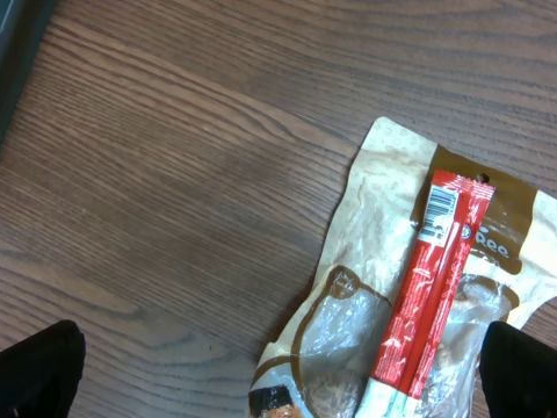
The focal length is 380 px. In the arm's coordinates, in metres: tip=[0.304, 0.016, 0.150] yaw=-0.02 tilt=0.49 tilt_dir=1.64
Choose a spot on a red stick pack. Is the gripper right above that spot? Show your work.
Red stick pack: at (460, 196)
Spot straight below the gripper: (286, 268)
Gap right in the image ≈ 0.099 m
Gap up in the image ≈ 0.047 m
Image right, in the arm's axes = (cos(yaw), sin(yaw)) = (cos(-0.02), sin(-0.02)) = (1.000, -0.020)
Image up, in the arm's axes = (-sin(yaw), cos(yaw)) = (0.020, 1.000)
Move = gap right × image right + gap up × image up = 0.099 × (1.000, -0.020) + 0.047 × (0.020, 1.000) = (0.100, 0.045) m
Target = tip + move = (0.304, 0.016) + (0.100, 0.045) = (0.404, 0.061) m
Distance to move = √(0.100² + 0.045²) = 0.110 m
Lined up (within 0.02 m)? 0.110 ≥ 0.02, so no
